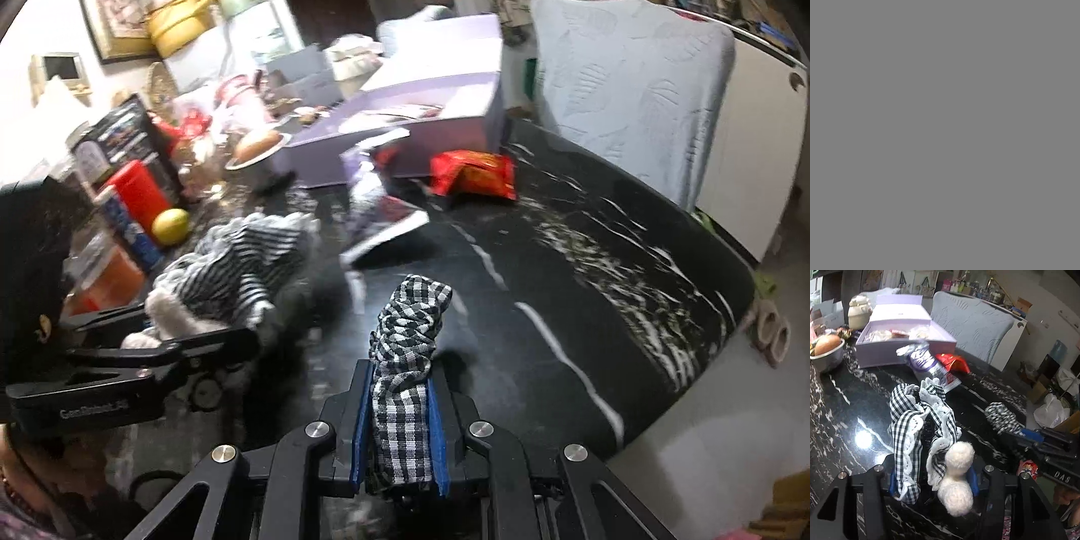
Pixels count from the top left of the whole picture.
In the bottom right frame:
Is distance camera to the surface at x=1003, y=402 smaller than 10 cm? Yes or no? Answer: No
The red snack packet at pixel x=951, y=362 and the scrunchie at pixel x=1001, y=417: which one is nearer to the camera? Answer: Pretty sure it's the scrunchie.
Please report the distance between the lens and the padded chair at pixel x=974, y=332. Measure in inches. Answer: The depth is 21.7 in.
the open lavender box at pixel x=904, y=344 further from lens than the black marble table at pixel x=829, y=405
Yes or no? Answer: Yes
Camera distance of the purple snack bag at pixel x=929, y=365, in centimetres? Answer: Roughly 19.8 cm from the viewpoint.
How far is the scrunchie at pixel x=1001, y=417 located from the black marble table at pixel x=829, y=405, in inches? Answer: Just about 10.6 in.
